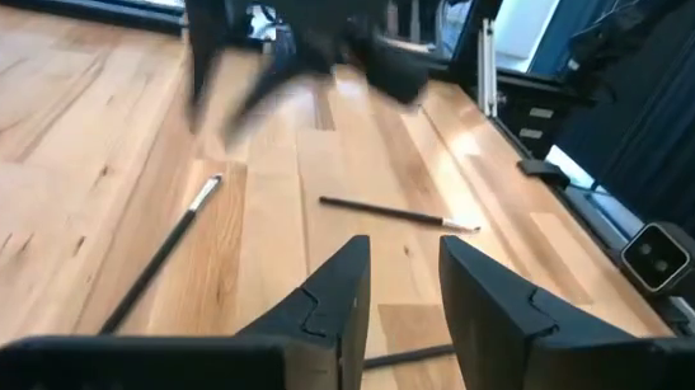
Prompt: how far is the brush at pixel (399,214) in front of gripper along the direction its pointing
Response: 22.0 cm

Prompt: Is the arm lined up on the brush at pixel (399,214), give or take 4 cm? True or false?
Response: false

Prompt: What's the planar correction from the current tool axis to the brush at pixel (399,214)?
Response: right: 1.4 cm / down: 8.6 cm

